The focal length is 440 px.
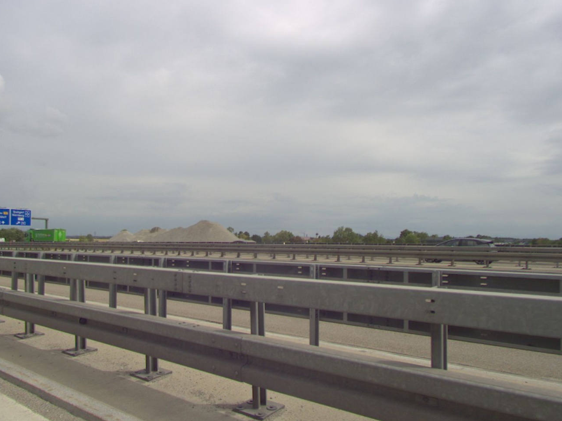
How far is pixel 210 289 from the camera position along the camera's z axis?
12364mm

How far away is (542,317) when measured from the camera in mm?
8479

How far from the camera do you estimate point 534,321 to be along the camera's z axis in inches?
320

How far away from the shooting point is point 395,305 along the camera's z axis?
9562 millimetres

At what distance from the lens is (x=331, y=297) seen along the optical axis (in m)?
10.8

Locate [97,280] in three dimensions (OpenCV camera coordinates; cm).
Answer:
(-681, 250, 1529)

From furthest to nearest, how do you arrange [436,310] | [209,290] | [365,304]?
[209,290]
[365,304]
[436,310]

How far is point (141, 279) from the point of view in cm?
1549

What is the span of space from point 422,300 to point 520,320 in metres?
2.59

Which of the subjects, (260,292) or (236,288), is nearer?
(260,292)

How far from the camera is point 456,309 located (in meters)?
9.26

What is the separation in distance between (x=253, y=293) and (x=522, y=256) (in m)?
12.2

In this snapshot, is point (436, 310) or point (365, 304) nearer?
point (436, 310)

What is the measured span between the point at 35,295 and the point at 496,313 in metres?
10.3

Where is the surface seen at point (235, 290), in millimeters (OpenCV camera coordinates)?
(-1294, 2215, 12176)

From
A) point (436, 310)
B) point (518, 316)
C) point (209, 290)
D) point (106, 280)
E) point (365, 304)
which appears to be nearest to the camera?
point (518, 316)

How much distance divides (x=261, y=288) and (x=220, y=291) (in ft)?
4.25

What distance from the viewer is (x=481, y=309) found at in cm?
924

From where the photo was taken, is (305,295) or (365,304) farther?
(305,295)

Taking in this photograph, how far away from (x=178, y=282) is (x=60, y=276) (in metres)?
6.10

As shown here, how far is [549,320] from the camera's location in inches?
329

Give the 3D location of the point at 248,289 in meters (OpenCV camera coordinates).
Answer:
(-0.97, 2.22, 12.50)

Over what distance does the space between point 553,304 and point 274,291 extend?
393 inches
